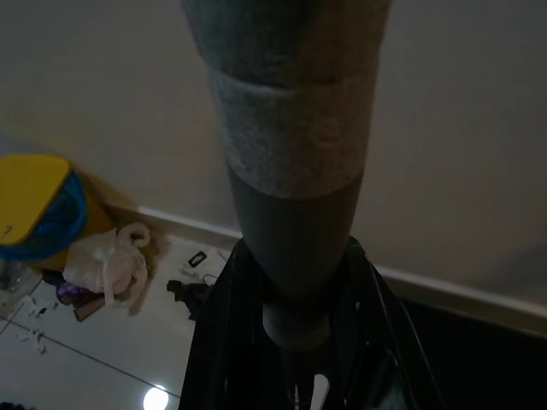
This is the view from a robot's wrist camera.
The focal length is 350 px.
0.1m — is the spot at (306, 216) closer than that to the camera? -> Yep
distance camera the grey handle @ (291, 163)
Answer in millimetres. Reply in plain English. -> The depth of the grey handle @ (291, 163) is 64mm.
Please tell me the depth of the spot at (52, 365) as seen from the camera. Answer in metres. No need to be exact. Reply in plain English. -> From the viewpoint of this photo, the spot at (52, 365) is 0.83m away.
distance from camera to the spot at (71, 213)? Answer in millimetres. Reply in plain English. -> Relative to the camera, the spot at (71, 213) sits at a depth of 815mm.
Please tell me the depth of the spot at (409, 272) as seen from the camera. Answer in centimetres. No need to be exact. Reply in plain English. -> Along the camera's viewing axis, the spot at (409, 272) is 73cm out.
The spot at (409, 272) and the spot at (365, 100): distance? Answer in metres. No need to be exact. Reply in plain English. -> Measured point to point, the spot at (409, 272) and the spot at (365, 100) are 0.74m apart.
